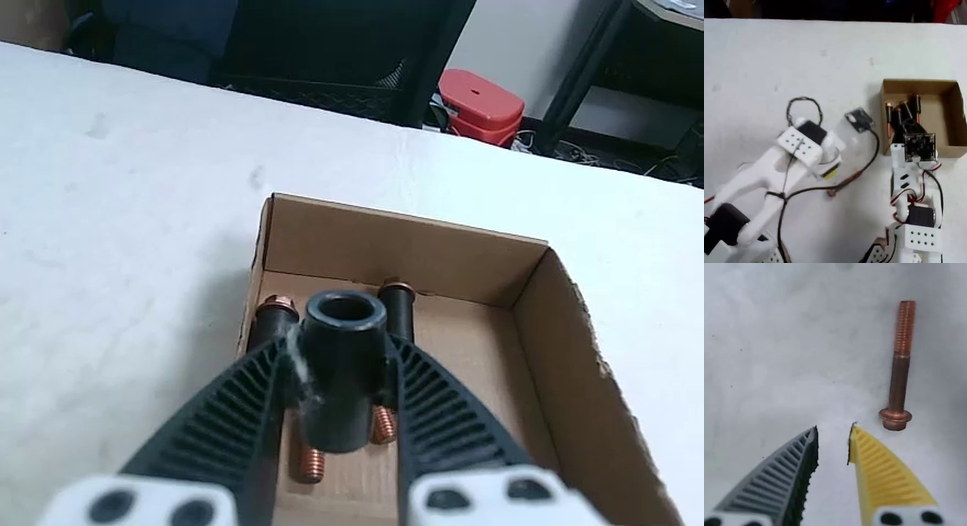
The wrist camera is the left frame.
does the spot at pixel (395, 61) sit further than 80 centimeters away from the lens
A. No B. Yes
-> A
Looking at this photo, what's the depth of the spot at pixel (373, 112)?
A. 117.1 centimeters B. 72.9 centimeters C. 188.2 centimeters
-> B
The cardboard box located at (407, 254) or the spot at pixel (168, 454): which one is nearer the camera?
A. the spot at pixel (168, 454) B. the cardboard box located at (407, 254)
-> A
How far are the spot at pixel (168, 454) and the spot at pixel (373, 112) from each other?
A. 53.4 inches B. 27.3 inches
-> B
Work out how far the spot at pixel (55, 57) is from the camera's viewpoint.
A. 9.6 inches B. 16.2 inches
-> B
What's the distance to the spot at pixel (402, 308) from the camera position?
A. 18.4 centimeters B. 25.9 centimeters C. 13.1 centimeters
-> B
